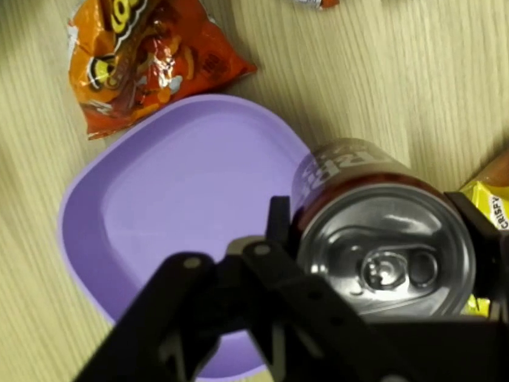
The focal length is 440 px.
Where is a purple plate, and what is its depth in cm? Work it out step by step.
Position in the image: (172, 192)
Edge pixels: (65, 260), (287, 126)
Size in pixels = sqrt((287 - 65)^2 + (260 - 126)^2) = 259 px
Physical size ≈ 17.4 cm
Distance from the camera = focal length * physical size / size in pixels = 440 * 17.4 / 259 = 29.6 cm
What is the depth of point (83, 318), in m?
0.346
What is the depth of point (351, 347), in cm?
7.9
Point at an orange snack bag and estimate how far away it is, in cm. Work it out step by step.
Position in the image: (153, 54)
Edge pixels: (69, 64), (202, 6)
Size in pixels = sqrt((202 - 69)^2 + (64 - 6)^2) = 145 px
Physical size ≈ 8.0 cm
Distance from the camera = focal length * physical size / size in pixels = 440 * 8.0 / 145 = 24.3 cm
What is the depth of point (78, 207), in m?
0.303
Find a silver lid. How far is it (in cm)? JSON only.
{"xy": [385, 244], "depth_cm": 13.5}
